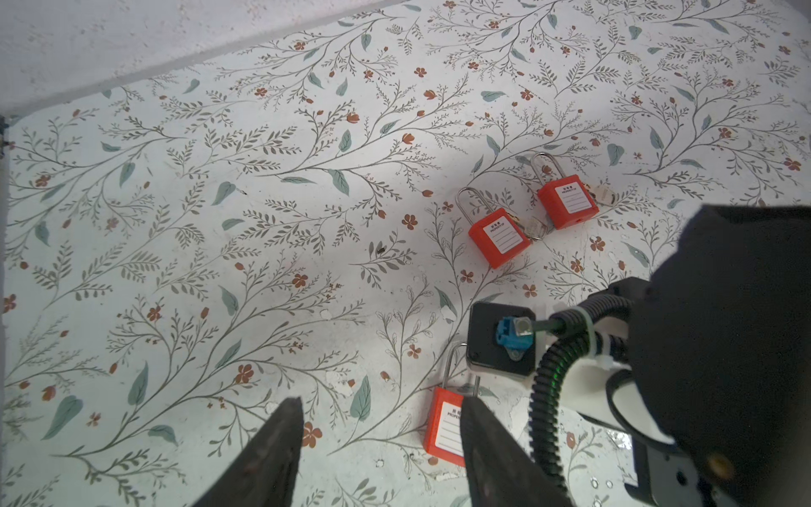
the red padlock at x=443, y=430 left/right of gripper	right
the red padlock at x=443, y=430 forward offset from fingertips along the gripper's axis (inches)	3
